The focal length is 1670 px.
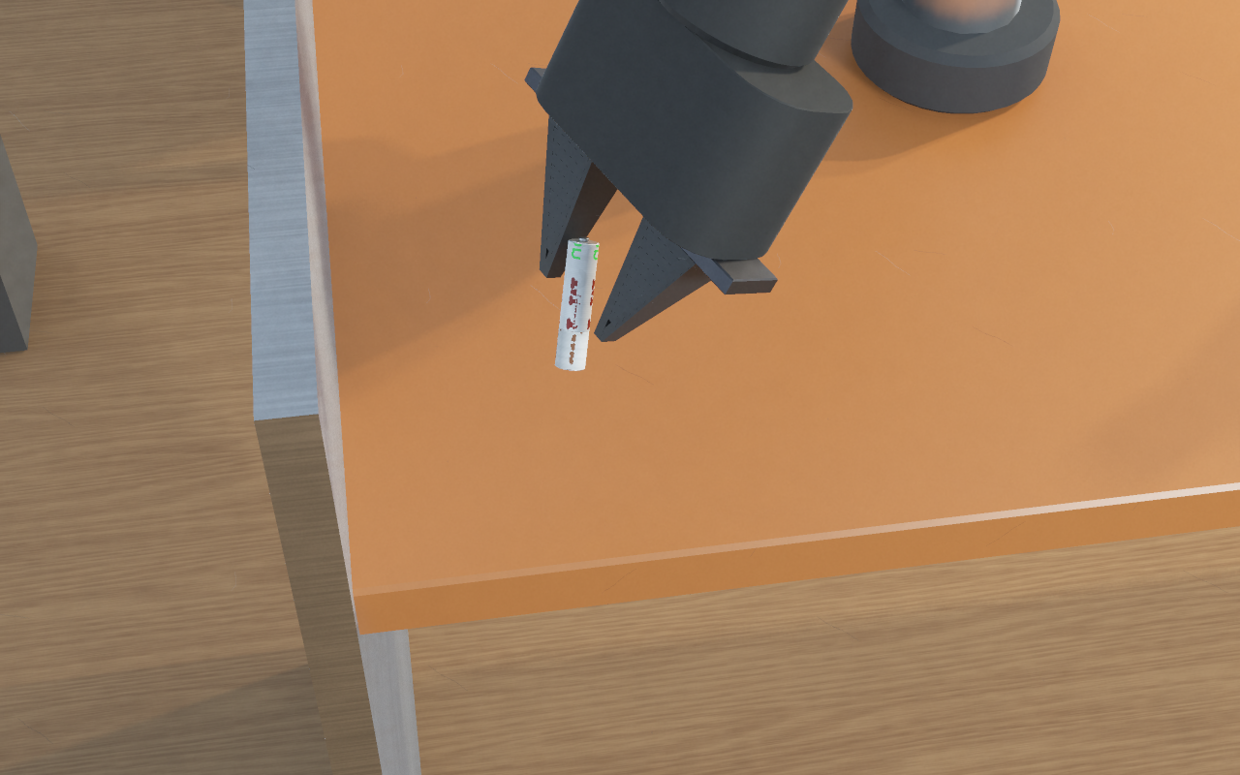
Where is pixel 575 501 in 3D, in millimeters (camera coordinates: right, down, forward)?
(-17, 44, 646)

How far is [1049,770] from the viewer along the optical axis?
1.496 meters

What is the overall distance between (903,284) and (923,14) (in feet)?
0.486

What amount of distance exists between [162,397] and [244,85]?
518 millimetres

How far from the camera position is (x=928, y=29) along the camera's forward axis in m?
0.790

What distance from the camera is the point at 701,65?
48.9 centimetres

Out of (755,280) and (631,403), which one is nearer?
(755,280)

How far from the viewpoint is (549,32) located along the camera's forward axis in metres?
0.839

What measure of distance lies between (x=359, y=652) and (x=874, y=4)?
400 mm

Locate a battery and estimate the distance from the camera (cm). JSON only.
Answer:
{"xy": [576, 304], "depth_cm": 56.4}

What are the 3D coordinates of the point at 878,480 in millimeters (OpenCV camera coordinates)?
(102, 36, 656)

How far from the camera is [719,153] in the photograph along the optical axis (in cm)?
48.9

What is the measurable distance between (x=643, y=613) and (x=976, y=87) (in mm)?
896

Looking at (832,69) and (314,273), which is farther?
(832,69)

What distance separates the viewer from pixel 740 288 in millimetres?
510

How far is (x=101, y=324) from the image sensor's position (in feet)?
5.994

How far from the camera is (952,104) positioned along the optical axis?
79.5 centimetres

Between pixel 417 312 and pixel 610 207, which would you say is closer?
pixel 417 312
